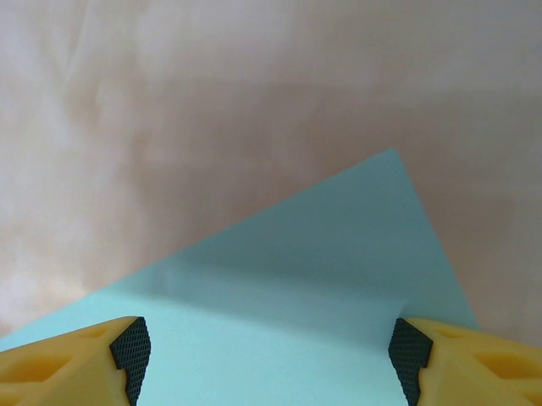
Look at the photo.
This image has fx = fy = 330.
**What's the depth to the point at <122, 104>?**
roughly 3.9 inches

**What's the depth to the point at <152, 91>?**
roughly 3.8 inches

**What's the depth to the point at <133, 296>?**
roughly 4.4 inches

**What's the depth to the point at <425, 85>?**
roughly 3.1 inches

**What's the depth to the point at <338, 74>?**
roughly 3.3 inches

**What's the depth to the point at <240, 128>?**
roughly 3.6 inches

